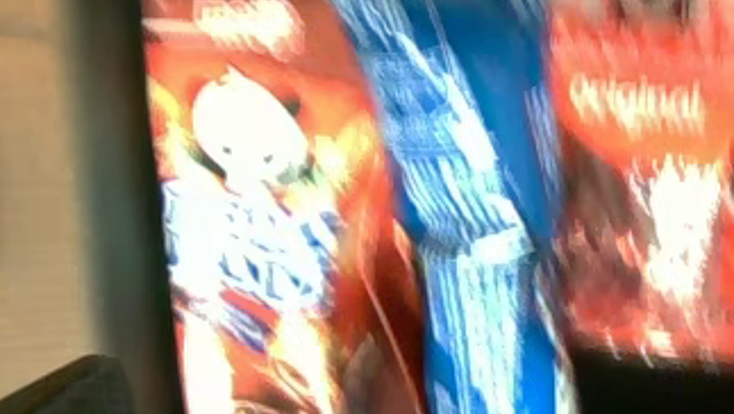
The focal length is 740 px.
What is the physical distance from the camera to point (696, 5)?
0.149m

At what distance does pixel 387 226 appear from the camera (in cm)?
18.6

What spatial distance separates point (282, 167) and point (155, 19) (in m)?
0.045

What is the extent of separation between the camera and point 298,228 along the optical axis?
183 mm

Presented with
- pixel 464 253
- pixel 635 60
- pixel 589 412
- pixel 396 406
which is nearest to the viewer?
pixel 635 60

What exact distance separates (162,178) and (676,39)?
12.7cm

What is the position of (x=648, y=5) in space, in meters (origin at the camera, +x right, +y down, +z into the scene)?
(0.061, -0.044, 0.151)

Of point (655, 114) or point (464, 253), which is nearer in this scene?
point (655, 114)

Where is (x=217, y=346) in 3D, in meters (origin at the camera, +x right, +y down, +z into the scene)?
(-0.037, 0.035, 0.199)

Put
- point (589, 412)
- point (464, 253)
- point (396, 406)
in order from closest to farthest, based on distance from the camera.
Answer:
point (464, 253), point (396, 406), point (589, 412)

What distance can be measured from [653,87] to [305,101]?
79mm

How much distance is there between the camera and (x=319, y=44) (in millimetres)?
170

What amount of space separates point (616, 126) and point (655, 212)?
0.027 meters

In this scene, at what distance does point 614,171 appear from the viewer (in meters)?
0.168

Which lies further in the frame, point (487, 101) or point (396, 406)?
point (396, 406)

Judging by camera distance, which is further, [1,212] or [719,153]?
[1,212]

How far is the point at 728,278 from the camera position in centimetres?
18.6

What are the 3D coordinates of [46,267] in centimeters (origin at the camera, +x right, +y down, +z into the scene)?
(-10.6, 1.9, 26.7)

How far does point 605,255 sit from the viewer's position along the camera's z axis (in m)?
0.183

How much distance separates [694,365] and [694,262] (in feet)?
0.245

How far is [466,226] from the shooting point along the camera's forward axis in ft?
0.569

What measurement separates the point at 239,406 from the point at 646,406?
135 millimetres

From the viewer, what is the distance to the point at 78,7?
6.63 inches
